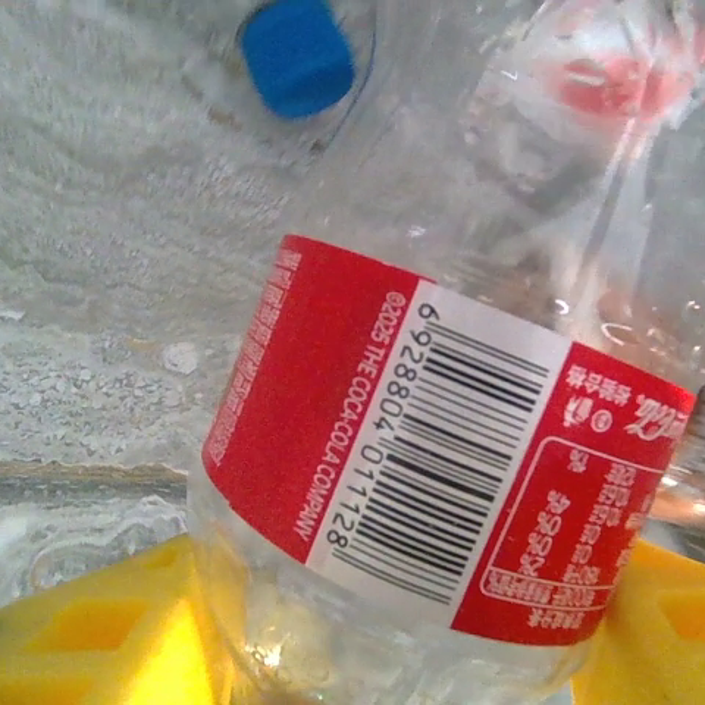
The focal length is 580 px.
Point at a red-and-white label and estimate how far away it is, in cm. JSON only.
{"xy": [451, 458], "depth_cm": 6.3}
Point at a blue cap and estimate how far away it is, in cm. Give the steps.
Position in the image: (298, 58)
Opposite edges: (251, 79), (342, 34)
Size in the image = √((342 - 251)² + (79 - 34)²) = 102 px
Actual size ≈ 3.0 cm
Distance = focal length × actual size / size in the image = 580 × 3.0 / 102 = 17.1 cm
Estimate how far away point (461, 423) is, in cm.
6.3
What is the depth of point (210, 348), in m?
0.187
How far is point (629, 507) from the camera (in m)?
0.069
